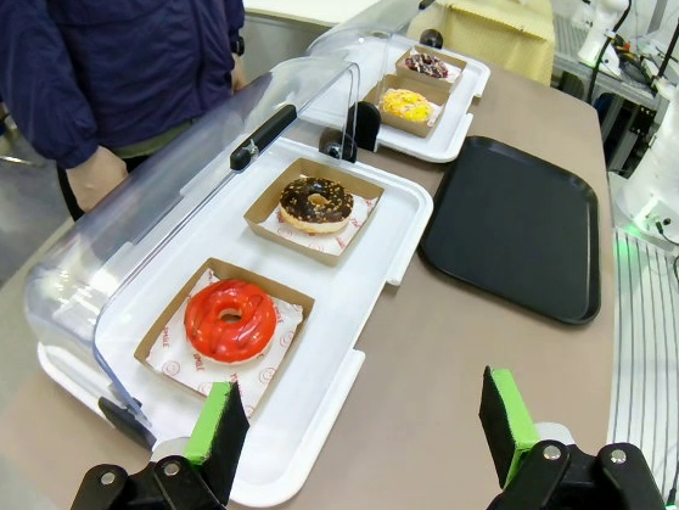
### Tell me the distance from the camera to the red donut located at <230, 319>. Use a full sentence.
The distance between the lens and the red donut located at <230, 319> is 42.7 cm.

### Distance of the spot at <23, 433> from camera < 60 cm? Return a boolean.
True

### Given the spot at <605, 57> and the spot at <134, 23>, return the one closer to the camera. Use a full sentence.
When the spot at <605, 57> and the spot at <134, 23> are compared by distance to the camera, the closer is the spot at <134, 23>.

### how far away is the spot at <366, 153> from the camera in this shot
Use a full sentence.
From the viewpoint of this photo, the spot at <366, 153> is 68.0 cm away.

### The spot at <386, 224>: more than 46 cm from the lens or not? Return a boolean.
True

